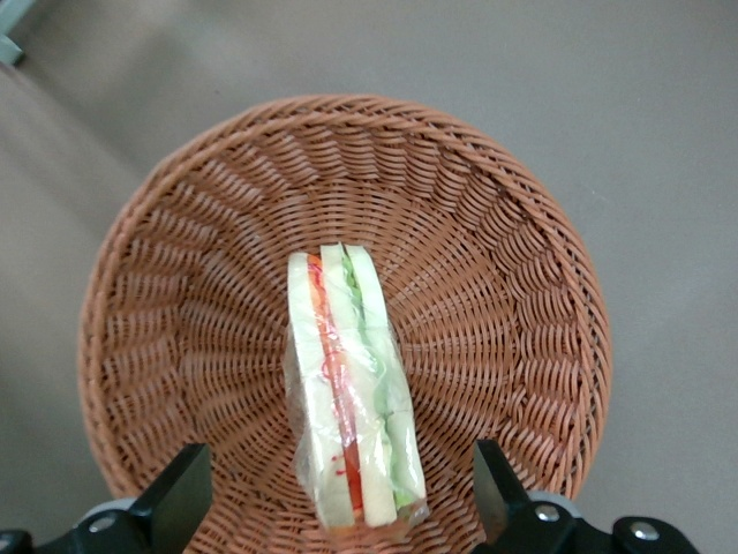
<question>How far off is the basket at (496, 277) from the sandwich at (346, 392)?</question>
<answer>~13.1cm</answer>
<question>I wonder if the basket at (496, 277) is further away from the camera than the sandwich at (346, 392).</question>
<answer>yes</answer>
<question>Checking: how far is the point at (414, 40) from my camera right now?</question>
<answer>~29.3cm</answer>
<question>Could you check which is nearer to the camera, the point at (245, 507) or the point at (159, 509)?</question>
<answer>the point at (159, 509)</answer>
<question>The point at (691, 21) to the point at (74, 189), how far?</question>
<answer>~42.1cm</answer>
